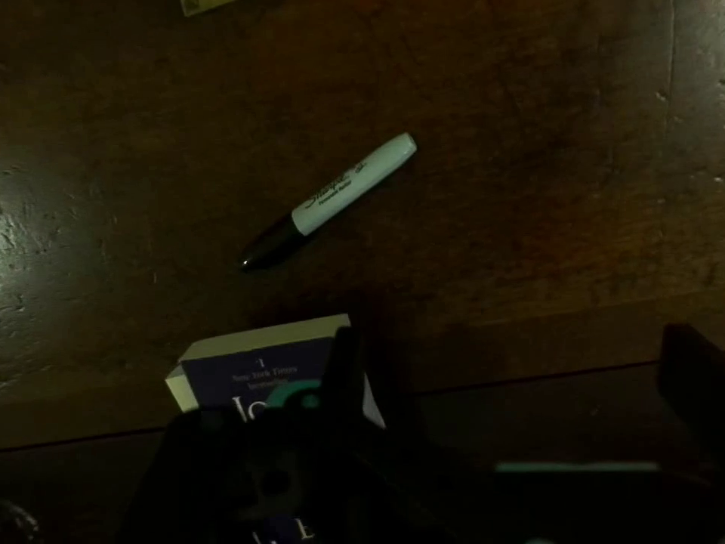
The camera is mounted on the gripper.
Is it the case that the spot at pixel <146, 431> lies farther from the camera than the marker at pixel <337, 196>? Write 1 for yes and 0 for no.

1

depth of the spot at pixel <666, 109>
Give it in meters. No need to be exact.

0.28 metres

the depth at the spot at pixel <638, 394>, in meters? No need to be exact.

0.33 metres

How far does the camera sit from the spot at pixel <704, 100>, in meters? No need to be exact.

0.27 metres

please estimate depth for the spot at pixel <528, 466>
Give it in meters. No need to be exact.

0.36 metres

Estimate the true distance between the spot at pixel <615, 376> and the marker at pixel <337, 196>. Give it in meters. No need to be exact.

0.20 metres

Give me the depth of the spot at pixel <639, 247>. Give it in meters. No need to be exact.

0.30 metres

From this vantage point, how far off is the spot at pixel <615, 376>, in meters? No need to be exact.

0.33 metres

